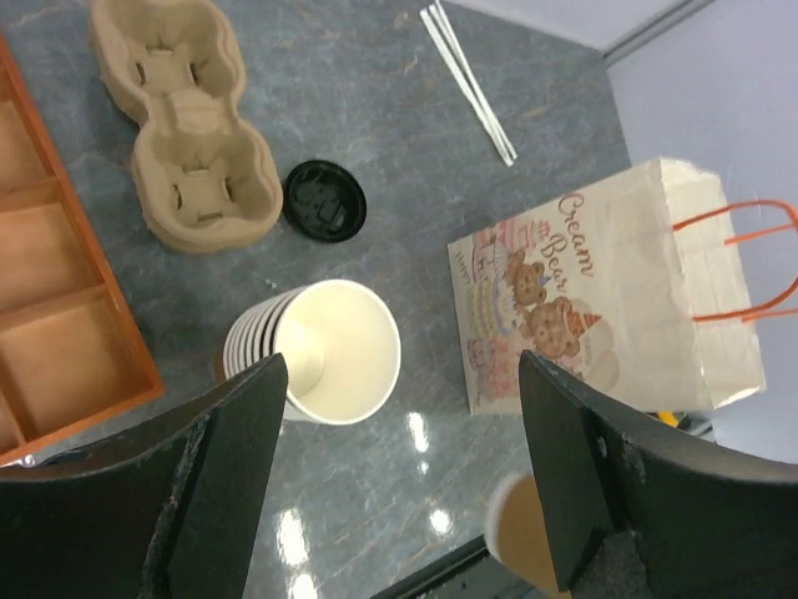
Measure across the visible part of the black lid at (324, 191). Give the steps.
Physical size: about 8.4 cm
Edge pixels: (324, 161), (324, 240)
Size in pixels = 240 - 161 = 79 px
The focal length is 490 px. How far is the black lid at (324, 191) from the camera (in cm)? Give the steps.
Depth = focal length * physical size / size in pixels = 490 * 8.4 / 79 = 52.1 cm
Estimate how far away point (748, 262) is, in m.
0.82
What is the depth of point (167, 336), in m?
0.41
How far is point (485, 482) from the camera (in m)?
0.58
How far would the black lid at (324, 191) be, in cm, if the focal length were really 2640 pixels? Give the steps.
Depth = focal length * physical size / size in pixels = 2640 * 8.4 / 79 = 280.7 cm
